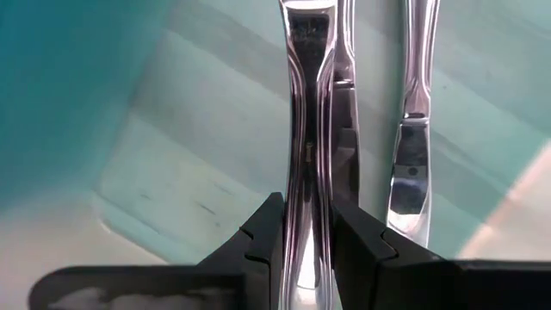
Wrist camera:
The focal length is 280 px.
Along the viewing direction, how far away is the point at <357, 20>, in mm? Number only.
109
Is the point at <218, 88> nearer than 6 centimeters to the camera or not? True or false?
False.
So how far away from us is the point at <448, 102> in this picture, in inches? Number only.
4.4
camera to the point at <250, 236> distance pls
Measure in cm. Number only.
6.9
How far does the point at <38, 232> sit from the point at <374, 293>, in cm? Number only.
17.3
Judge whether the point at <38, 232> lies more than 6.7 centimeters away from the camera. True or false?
True.
